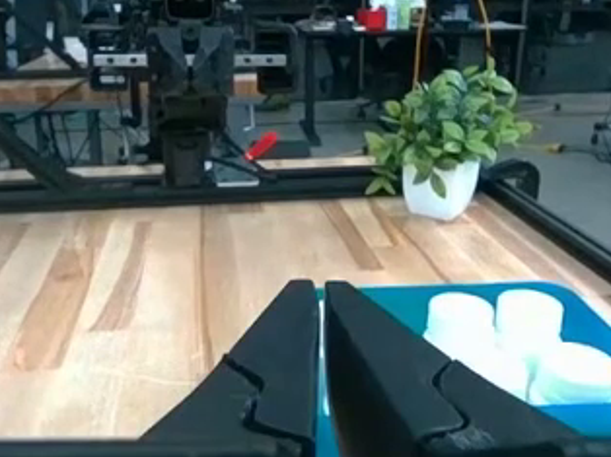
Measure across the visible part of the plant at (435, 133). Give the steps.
Physical span ≈ 17.7 cm
Opposite edges: (374, 179), (508, 81)
Span in pixels = √((508 − 374)² + (179 − 81)²) = 166 px
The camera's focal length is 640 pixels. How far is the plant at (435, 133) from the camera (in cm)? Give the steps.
Distance from the camera = focal length × physical span / span in pixels = 640 × 17.7 / 166 = 68.2 cm
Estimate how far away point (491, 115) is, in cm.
65.5
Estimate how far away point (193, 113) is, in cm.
72.5
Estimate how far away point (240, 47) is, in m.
0.602
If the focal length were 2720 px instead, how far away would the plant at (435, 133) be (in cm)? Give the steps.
Distance from the camera = focal length × physical span / span in pixels = 2720 × 17.7 / 166 = 290.0 cm
